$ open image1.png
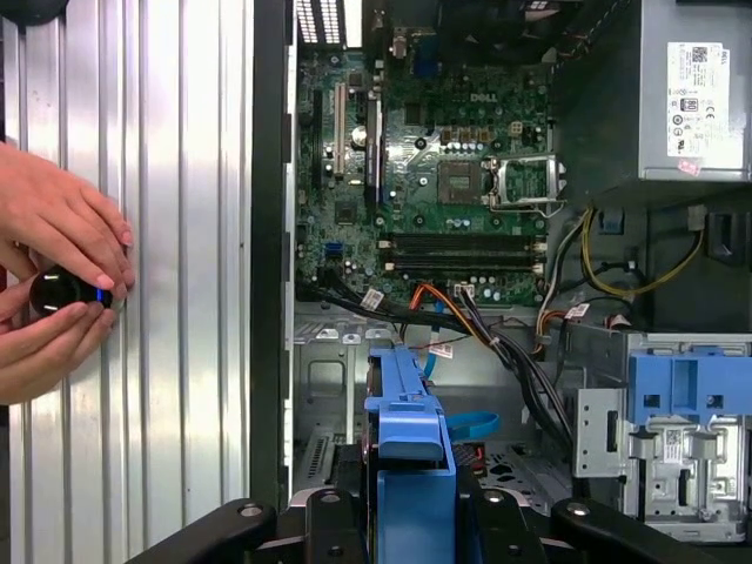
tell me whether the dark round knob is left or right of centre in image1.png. left
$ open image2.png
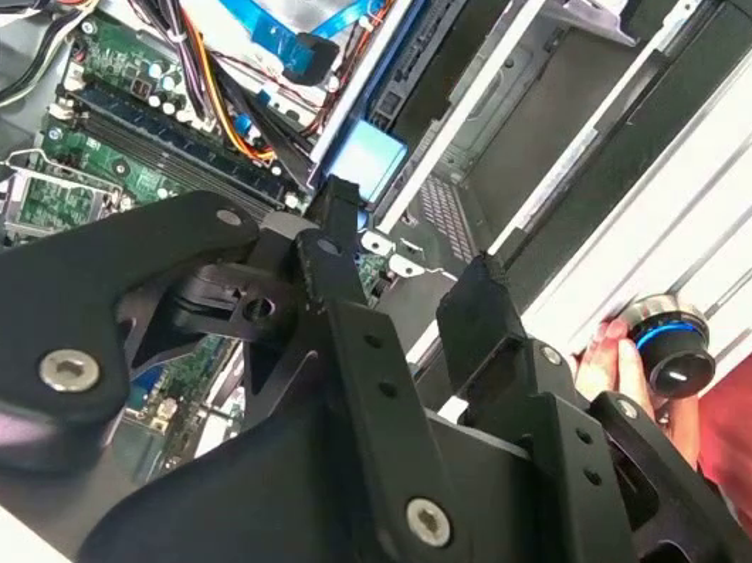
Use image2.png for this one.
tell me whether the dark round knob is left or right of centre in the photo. right
